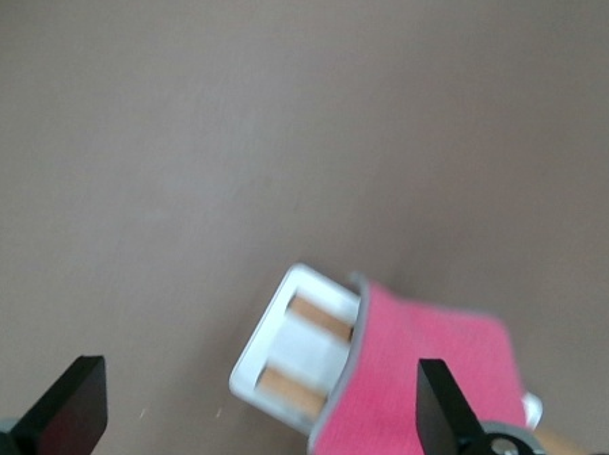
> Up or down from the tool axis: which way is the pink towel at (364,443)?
down
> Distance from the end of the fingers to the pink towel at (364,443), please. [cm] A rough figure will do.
15
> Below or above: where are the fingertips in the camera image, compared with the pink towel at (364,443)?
above
